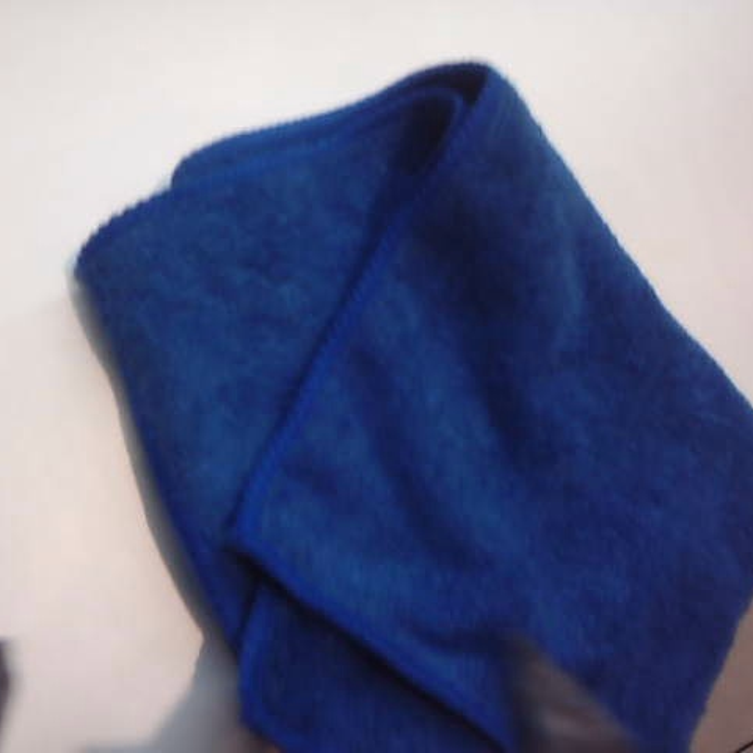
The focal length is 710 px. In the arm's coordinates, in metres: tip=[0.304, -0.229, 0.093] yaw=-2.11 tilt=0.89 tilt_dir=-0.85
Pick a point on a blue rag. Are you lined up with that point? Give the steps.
Blue rag: pixel (435, 432)
Going straight down, the gripper lands at: (171, 645)
Gap right in the image ≈ 0.058 m
Gap up in the image ≈ 0.050 m
Image right, in the arm's axes = (cos(yaw), sin(yaw)) = (cos(-2.11), sin(-2.11)) = (-0.513, -0.858)
Image up, in the arm's axes = (-sin(yaw), cos(yaw)) = (0.858, -0.513)
Move = gap right × image right + gap up × image up = 0.058 × (-0.513, -0.858) + 0.050 × (0.858, -0.513) = (0.013, -0.075) m
Goal = tip + move = (0.304, -0.229) + (0.013, -0.075) = (0.317, -0.304) m
Length of the move = √(0.013² + (-0.075)²) = 0.076 m
Lined up (within 0.02 m)? 0.076 ≥ 0.02, so no
